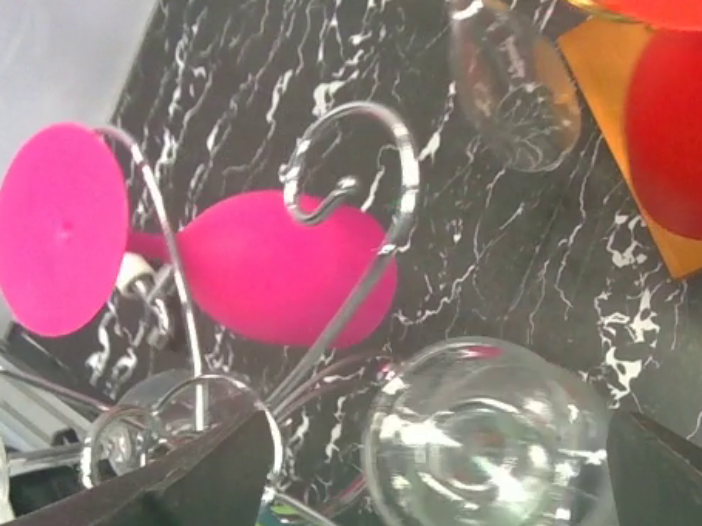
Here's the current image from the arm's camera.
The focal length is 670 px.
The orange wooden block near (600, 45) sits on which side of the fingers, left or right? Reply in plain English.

With the gripper as reference, the orange wooden block near (600, 45) sits to the right.

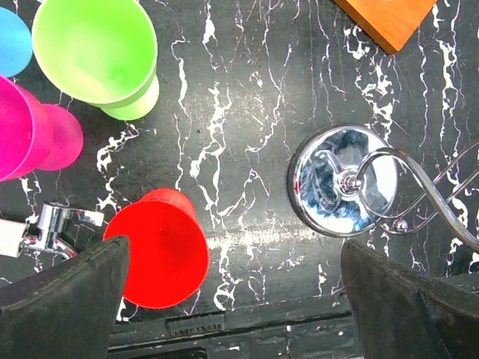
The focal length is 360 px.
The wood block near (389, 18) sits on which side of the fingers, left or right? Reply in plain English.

With the gripper as reference, the wood block near (389, 18) sits to the right.

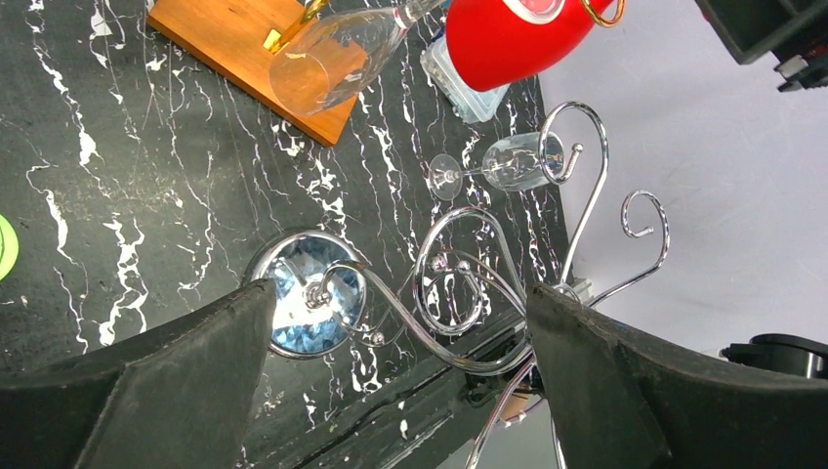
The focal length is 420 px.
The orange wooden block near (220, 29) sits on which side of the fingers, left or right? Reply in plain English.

With the gripper as reference, the orange wooden block near (220, 29) sits to the left.

